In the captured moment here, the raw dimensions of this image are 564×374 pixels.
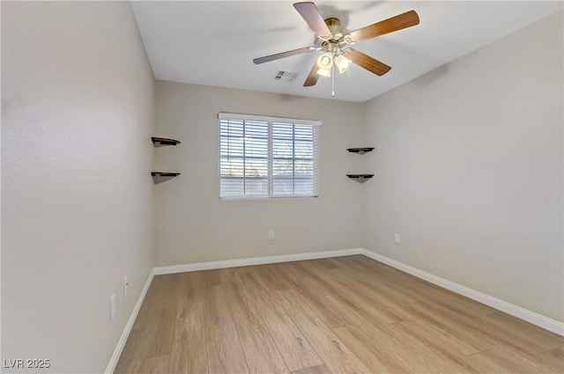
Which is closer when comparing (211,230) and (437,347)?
(437,347)

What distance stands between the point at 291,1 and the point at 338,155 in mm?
2515

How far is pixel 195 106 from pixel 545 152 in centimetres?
368

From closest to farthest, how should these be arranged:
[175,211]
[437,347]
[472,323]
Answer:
[437,347] < [472,323] < [175,211]

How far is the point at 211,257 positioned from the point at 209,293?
2.69 feet

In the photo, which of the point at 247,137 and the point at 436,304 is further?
the point at 247,137

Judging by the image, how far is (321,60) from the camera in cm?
209

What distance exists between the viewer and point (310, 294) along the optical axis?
2.62 meters

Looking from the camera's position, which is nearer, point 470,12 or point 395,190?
point 470,12

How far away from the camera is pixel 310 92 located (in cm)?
371

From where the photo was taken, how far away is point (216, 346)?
1.78 metres

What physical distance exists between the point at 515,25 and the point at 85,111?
3.25m

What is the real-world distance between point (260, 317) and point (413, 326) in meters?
1.27

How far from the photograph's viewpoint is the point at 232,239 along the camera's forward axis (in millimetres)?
3496

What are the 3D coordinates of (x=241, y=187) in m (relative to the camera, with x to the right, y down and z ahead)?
(-0.59, 0.00, 3.58)

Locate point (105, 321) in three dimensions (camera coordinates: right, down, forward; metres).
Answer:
(-0.99, 0.76, 1.39)

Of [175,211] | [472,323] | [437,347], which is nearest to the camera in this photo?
[437,347]

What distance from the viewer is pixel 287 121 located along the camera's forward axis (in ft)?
12.3

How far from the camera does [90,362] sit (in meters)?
1.18

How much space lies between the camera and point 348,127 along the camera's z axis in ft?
13.5

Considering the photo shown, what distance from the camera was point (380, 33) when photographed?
5.82 feet

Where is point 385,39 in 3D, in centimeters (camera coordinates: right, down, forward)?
(98, -140, 233)

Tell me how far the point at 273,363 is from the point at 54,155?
1640 millimetres
